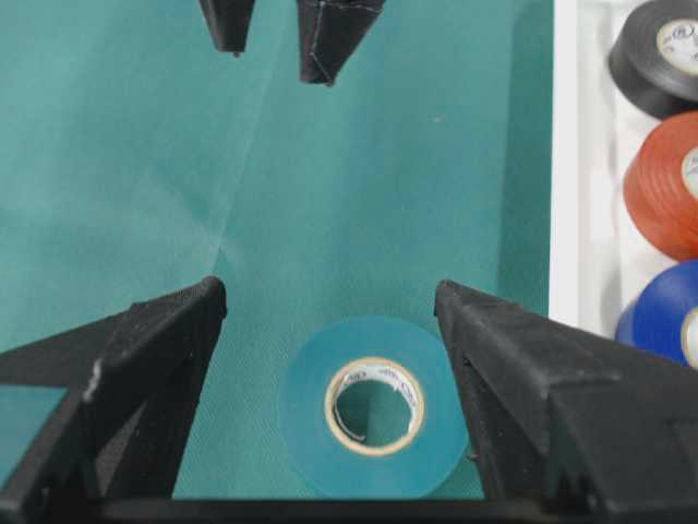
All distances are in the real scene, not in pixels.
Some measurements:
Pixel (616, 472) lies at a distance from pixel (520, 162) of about 27 centimeters.
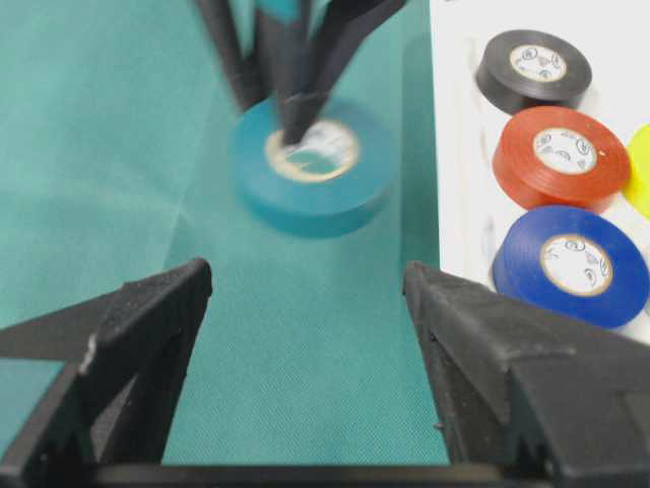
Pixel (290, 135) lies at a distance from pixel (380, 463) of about 15 centimeters.
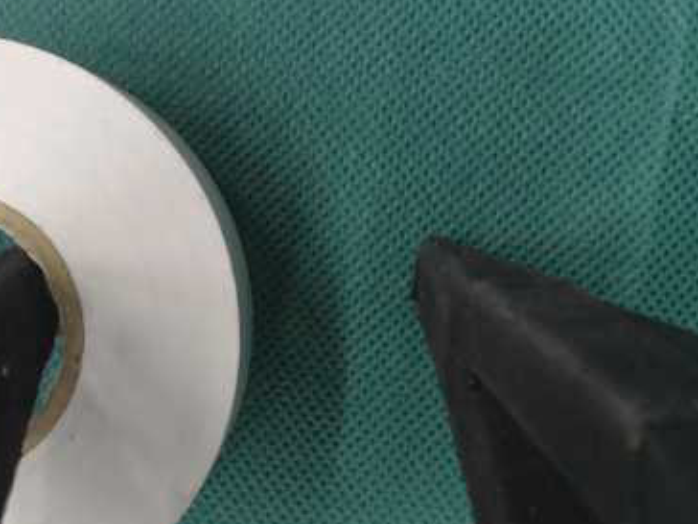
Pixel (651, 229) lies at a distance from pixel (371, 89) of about 4 centimeters.
